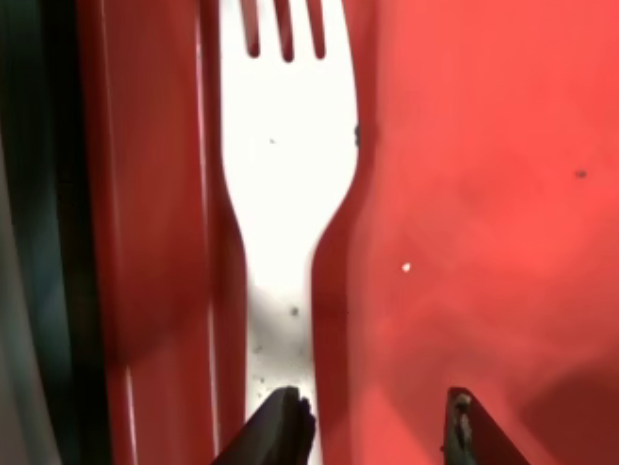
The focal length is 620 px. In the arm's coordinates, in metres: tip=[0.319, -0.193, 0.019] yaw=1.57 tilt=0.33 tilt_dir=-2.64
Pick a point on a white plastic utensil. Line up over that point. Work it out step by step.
White plastic utensil: pixel (289, 114)
Spot straight below the gripper: (391, 360)
Offset right in the picture ≈ -0.018 m
Offset up in the picture ≈ 0.046 m
Picture right, in the arm's axes = (cos(yaw), sin(yaw)) = (cos(1.57), sin(1.57)) = (0.001, 1.000)
Picture up, in the arm's axes = (-sin(yaw), cos(yaw)) = (-1.000, 0.001)
Move = offset right * picture right + offset up * picture up = -0.018 * (0.001, 1.000) + 0.046 * (-1.000, 0.001) = (-0.046, -0.018) m
Goal = tip + move = (0.319, -0.193) + (-0.046, -0.018) = (0.273, -0.211) m
Distance to move = sqrt((-0.046)^2 + (-0.018)^2) = 0.049 m
Lined up already (within 0.02 m)? 0.049 >= 0.02, so no
